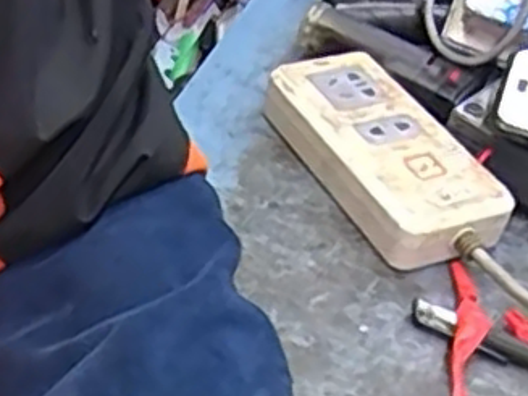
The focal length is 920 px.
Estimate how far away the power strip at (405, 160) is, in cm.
50.6
